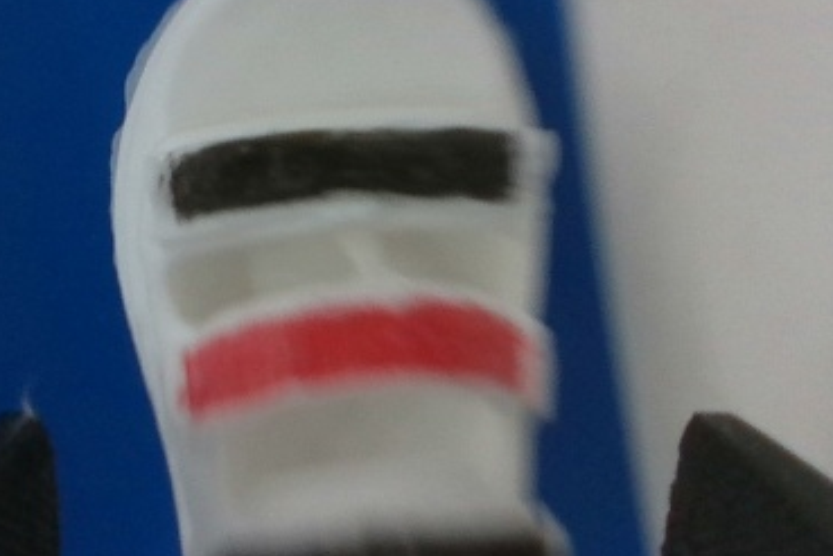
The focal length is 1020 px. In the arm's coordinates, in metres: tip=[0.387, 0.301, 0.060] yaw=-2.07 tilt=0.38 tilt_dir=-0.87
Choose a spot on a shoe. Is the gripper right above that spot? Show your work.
Shoe: pixel (346, 351)
Going straight down, the gripper lands at: (359, 495)
Gap right in the image ≈ -0.002 m
Gap up in the image ≈ 0.017 m
Image right, in the arm's axes = (cos(yaw), sin(yaw)) = (cos(-2.07), sin(-2.07)) = (-0.479, -0.878)
Image up, in the arm's axes = (-sin(yaw), cos(yaw)) = (0.878, -0.479)
Move = gap right × image right + gap up × image up = -0.002 × (-0.479, -0.878) + 0.017 × (0.878, -0.479) = (0.016, -0.006) m
Target = tip + move = (0.387, 0.301) + (0.016, -0.006) = (0.403, 0.295) m
Distance to move = √(0.016² + (-0.006)²) = 0.017 m
Lined up (within 0.02 m)? 0.017 < 0.02, so yes
